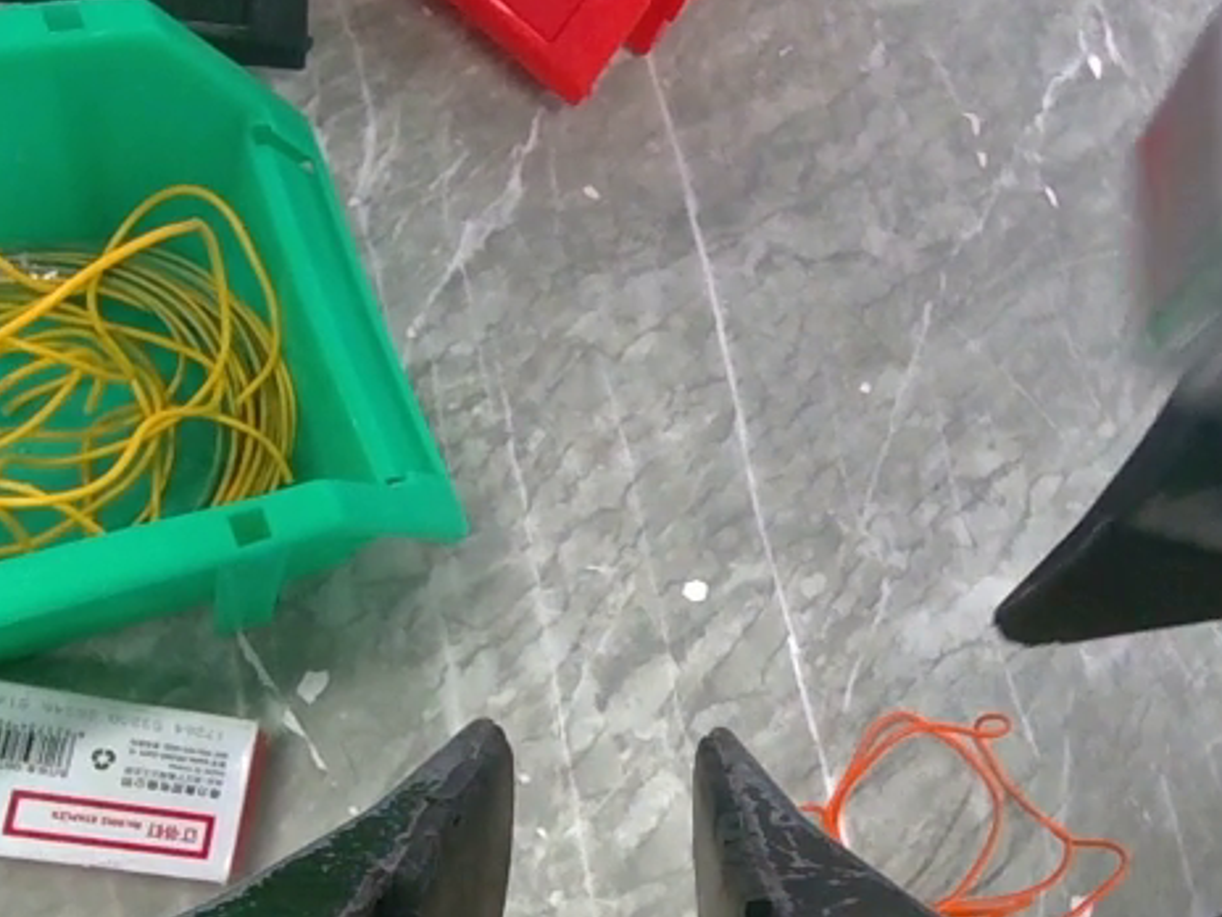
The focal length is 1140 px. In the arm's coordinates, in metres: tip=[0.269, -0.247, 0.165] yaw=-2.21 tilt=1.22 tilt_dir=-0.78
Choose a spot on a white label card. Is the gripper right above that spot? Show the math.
White label card: pixel (75, 778)
Spot straight below the gripper: (407, 854)
Offset right in the picture: about -0.078 m
Offset up in the picture: about 0.011 m
Picture right, in the arm's axes = (cos(yaw), sin(yaw)) = (cos(-2.21), sin(-2.21)) = (-0.597, -0.803)
Picture up, in the arm's axes = (-sin(yaw), cos(yaw)) = (0.803, -0.597)
Move = offset right * picture right + offset up * picture up = -0.078 * (-0.597, -0.803) + 0.011 * (0.803, -0.597) = (0.055, 0.056) m
New position = tip + move = (0.269, -0.247) + (0.055, 0.056) = (0.324, -0.191) m
Length of the move = sqrt(0.055^2 + 0.056^2) = 0.078 m
Lined up (within 0.02 m)? 0.078 >= 0.02, so no
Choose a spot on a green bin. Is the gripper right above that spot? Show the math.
Green bin: pixel (325, 317)
Spot straight below the gripper: (407, 854)
Offset right in the picture: about -0.037 m
Offset up in the picture: about 0.118 m
Picture right, in the arm's axes = (cos(yaw), sin(yaw)) = (cos(-2.21), sin(-2.21)) = (-0.597, -0.803)
Picture up, in the arm's axes = (-sin(yaw), cos(yaw)) = (0.803, -0.597)
Move = offset right * picture right + offset up * picture up = -0.037 * (-0.597, -0.803) + 0.118 * (0.803, -0.597) = (0.117, -0.041) m
New position = tip + move = (0.269, -0.247) + (0.117, -0.041) = (0.386, -0.288) m
Length of the move = sqrt(0.117^2 + (-0.041)^2) = 0.124 m
Lined up (within 0.02 m)? 0.124 >= 0.02, so no
